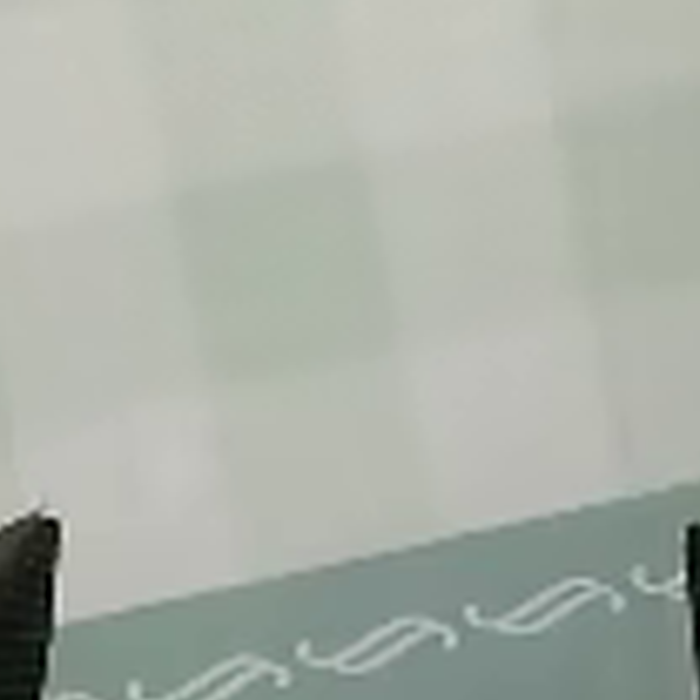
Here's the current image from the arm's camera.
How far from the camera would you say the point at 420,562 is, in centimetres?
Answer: ~33.0 cm
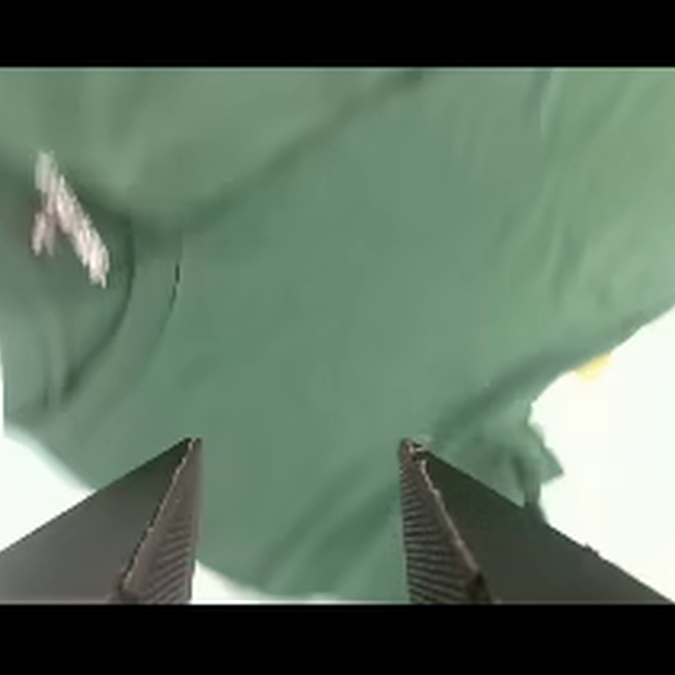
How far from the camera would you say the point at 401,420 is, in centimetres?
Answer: ~45.4 cm
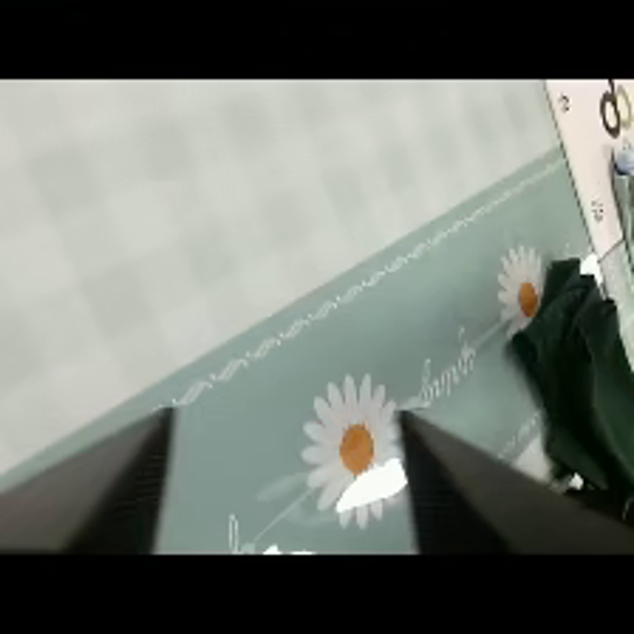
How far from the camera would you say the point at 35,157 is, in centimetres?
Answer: ~40.2 cm
